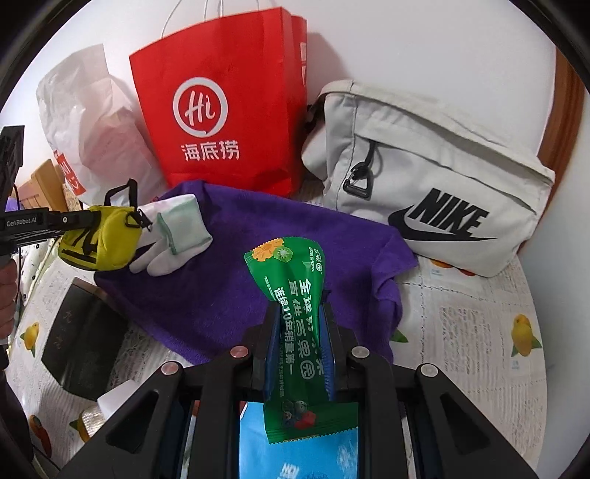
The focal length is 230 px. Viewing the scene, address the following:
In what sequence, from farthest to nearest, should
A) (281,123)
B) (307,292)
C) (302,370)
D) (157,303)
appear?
(281,123), (157,303), (307,292), (302,370)

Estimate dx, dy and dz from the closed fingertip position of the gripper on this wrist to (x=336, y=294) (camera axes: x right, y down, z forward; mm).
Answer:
(36, 9, 101)

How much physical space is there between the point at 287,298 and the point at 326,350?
0.042 m

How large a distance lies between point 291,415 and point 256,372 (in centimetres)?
3.5

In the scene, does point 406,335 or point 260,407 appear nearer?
point 260,407

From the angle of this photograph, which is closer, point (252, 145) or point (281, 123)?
point (281, 123)

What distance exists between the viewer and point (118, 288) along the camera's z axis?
0.713ft

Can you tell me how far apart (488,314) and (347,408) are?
0.249 m

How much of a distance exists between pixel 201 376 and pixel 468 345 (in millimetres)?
258

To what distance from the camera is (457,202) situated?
19.6 centimetres

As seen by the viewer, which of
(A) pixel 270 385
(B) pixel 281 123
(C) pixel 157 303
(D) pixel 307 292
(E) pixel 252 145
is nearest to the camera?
(A) pixel 270 385

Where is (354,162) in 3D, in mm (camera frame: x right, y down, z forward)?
(60, -98, 235)

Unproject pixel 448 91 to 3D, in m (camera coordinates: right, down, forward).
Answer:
(0.238, -0.255, 0.238)

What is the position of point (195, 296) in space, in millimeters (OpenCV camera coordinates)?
(-114, 49, 226)

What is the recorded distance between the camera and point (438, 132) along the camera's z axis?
177 mm

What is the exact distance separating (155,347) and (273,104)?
0.972 feet

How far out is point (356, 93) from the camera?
181mm

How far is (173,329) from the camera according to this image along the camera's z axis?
0.195 meters

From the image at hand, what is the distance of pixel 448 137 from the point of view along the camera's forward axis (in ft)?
0.581

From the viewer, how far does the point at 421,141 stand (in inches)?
7.33

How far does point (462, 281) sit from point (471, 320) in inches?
2.24

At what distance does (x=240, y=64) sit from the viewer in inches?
7.13

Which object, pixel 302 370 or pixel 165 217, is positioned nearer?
pixel 302 370

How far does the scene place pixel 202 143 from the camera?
265mm

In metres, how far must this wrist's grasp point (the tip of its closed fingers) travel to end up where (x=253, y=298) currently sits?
0.111

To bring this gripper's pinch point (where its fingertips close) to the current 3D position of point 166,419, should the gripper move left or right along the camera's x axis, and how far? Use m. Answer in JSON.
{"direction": "left", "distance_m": 0.038}

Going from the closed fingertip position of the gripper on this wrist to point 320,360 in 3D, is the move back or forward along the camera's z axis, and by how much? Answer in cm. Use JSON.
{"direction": "back", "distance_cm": 2.9}
